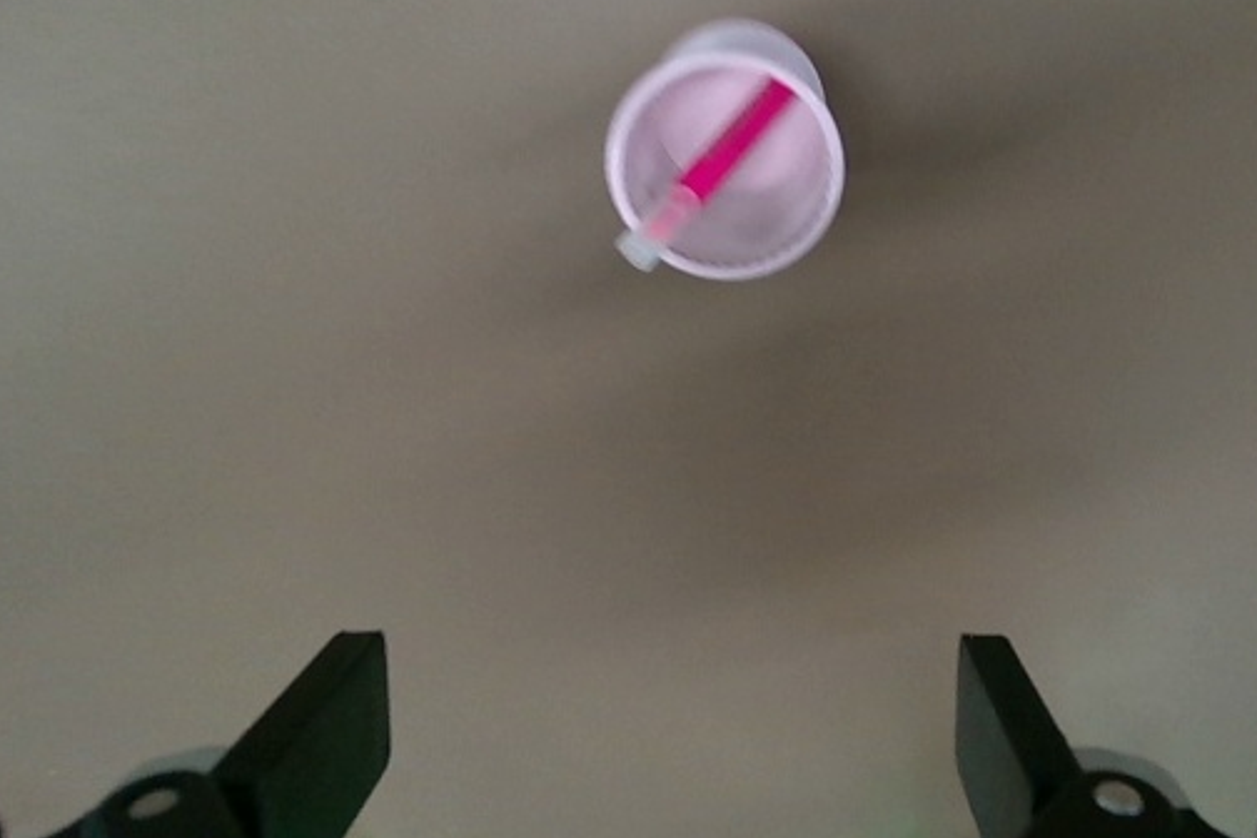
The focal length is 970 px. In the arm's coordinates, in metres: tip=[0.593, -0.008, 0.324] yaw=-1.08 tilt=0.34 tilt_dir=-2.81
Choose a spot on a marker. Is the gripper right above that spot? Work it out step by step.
Marker: at (727, 153)
Where the gripper would land: (749, 160)
Offset right in the picture ≈ -0.008 m
Offset up in the picture ≈ 0.011 m
Picture right, in the arm's axes = (cos(yaw), sin(yaw)) = (cos(-1.08), sin(-1.08)) = (0.471, -0.882)
Picture up, in the arm's axes = (-sin(yaw), cos(yaw)) = (0.882, 0.471)
Move = offset right * picture right + offset up * picture up = -0.008 * (0.471, -0.882) + 0.011 * (0.882, 0.471) = (0.006, 0.012) m
Goal = tip + move = (0.593, -0.008) + (0.006, 0.012) = (0.599, 0.004) m
Distance to move = sqrt(0.006^2 + 0.012^2) = 0.013 m
Lined up (within 0.02 m)? 0.013 < 0.02, so yes
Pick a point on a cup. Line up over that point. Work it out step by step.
Cup: at (786, 208)
Where the gripper would land: (749, 160)
Offset right in the picture ≈ 0.017 m
Offset up in the picture ≈ -0.018 m
Picture right, in the arm's axes = (cos(yaw), sin(yaw)) = (cos(-1.08), sin(-1.08)) = (0.471, -0.882)
Picture up, in the arm's axes = (-sin(yaw), cos(yaw)) = (0.882, 0.471)
Move = offset right * picture right + offset up * picture up = 0.017 * (0.471, -0.882) + (-0.018) * (0.882, 0.471) = (-0.008, -0.023) m
Goal = tip + move = (0.593, -0.008) + (-0.008, -0.023) = (0.585, -0.031) m
Distance to move = sqrt((-0.008)^2 + (-0.023)^2) = 0.024 m
Lined up before moving (within 0.02 m)? 0.024 >= 0.02, so no
